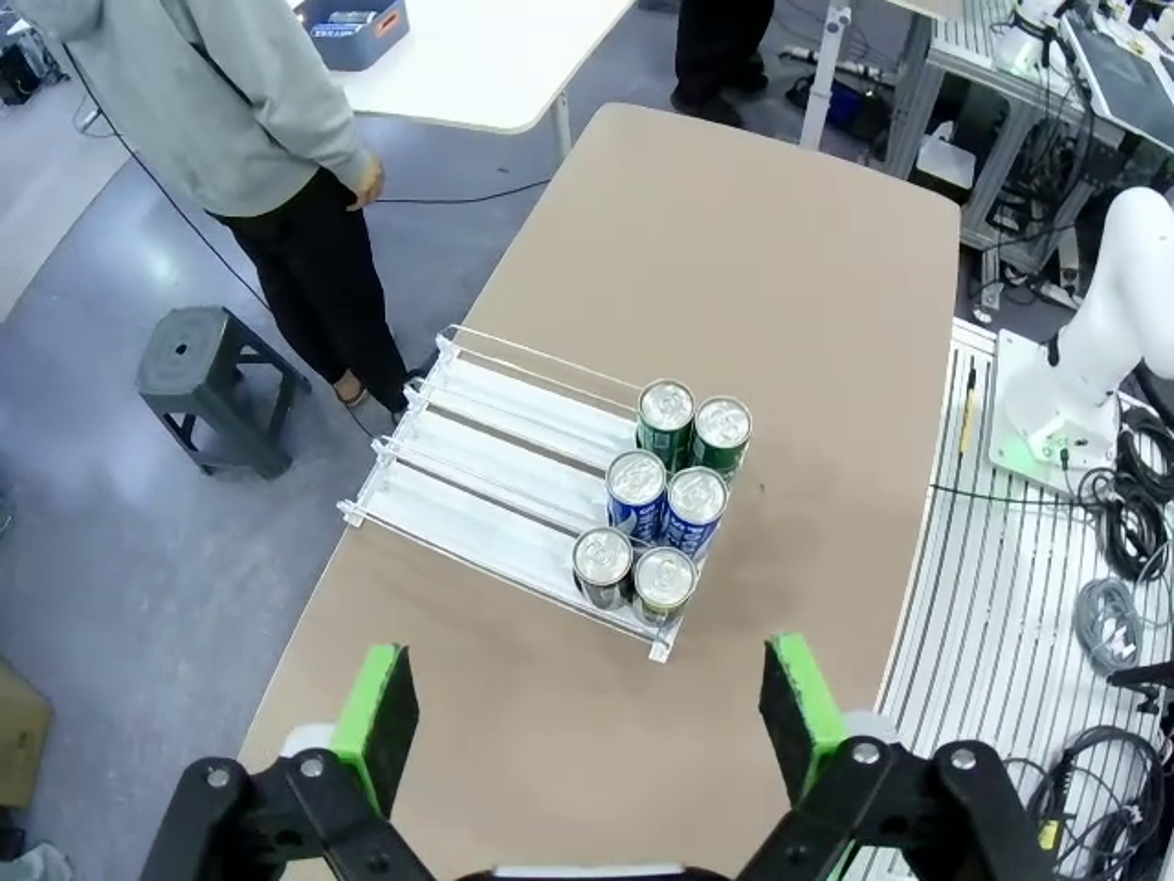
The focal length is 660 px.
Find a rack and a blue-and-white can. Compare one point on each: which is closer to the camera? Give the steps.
Rack: at (487, 476), depth ≈ 71.7 cm
Blue-and-white can: at (637, 478), depth ≈ 56.2 cm
Depths: 56.2 < 71.7
Answer: blue-and-white can
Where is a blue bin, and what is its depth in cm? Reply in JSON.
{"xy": [356, 50], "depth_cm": 105.8}
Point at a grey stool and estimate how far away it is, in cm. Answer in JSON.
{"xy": [189, 375], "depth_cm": 138.4}
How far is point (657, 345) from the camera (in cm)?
78.5
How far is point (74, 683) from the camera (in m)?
1.444
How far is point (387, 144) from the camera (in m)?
2.301
